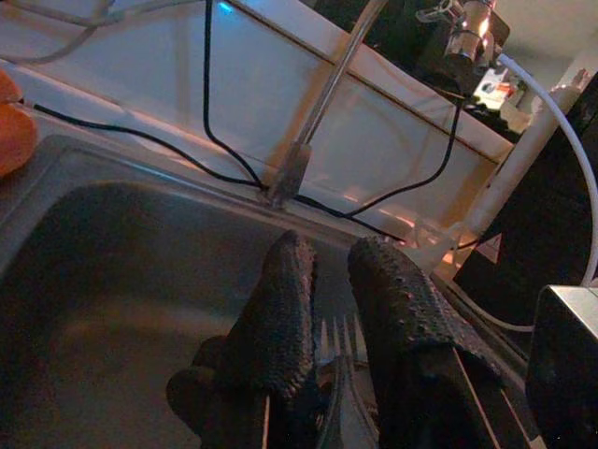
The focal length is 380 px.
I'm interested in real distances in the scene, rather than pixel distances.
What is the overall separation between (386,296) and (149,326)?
0.41 m

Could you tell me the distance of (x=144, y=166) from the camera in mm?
403

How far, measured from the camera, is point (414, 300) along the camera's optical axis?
7.0 cm

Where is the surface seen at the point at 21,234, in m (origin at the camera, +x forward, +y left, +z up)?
(0.240, 0.179, -0.003)

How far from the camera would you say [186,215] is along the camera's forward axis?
0.41 m

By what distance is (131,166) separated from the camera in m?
0.39

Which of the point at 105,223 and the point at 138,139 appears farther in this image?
the point at 138,139

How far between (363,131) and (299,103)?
111 millimetres

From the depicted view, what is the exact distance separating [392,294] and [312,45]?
1.450 feet

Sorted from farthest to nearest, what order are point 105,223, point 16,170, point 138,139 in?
point 138,139, point 105,223, point 16,170

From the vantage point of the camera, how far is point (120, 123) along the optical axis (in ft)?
1.43

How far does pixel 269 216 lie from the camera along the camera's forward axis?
0.46 metres

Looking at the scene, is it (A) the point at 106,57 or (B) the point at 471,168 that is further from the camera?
(B) the point at 471,168

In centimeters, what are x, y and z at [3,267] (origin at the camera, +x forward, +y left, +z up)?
(21.7, 17.3, -2.1)

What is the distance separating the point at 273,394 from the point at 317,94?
47.7 centimetres

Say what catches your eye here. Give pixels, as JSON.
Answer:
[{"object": "fork", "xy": [337, 347]}]

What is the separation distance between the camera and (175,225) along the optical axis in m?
0.41

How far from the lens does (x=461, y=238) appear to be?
1.853 feet
